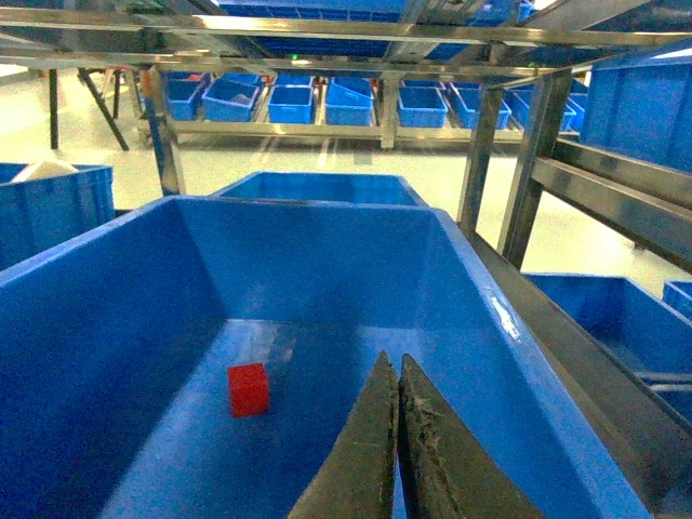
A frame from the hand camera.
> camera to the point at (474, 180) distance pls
~90.6 cm.
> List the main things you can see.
Blue bins, a small red block, metal racks, dark gripper tips.
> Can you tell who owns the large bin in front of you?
No, the photo can't show that.
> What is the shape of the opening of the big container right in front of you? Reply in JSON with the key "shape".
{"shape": "rectangular"}
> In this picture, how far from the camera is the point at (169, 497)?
~33.9 cm.
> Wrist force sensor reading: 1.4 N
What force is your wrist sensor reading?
1.4 N
